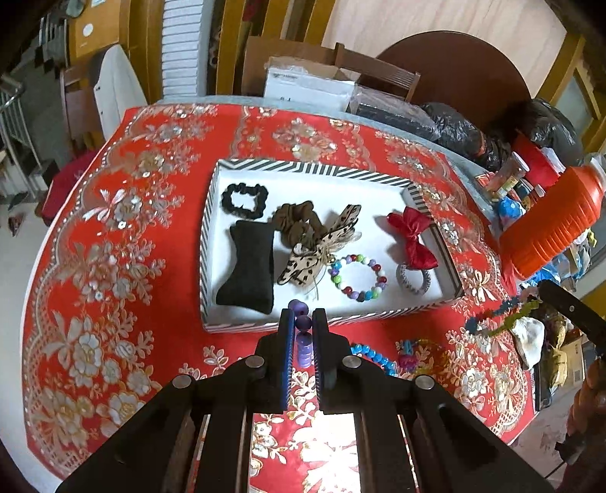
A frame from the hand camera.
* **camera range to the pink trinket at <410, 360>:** 24cm
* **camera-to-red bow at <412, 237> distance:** 32cm
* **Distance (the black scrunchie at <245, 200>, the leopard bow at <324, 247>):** 13cm
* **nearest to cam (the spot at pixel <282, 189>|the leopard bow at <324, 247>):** the leopard bow at <324, 247>
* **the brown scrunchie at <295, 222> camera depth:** 28cm
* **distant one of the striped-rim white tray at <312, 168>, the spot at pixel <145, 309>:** the striped-rim white tray at <312, 168>
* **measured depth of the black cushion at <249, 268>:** 22cm
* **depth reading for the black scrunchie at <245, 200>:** 32cm
